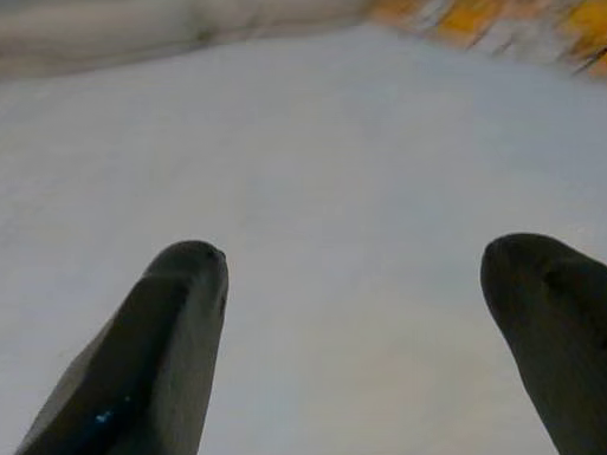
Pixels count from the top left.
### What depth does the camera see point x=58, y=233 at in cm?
About 44.4 centimetres.

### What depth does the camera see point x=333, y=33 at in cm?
About 95.4 centimetres.

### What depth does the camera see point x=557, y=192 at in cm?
About 39.3 centimetres.

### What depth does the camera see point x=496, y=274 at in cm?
About 9.9 centimetres.

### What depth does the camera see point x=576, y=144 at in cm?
About 45.9 centimetres.

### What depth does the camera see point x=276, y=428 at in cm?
About 24.3 centimetres.

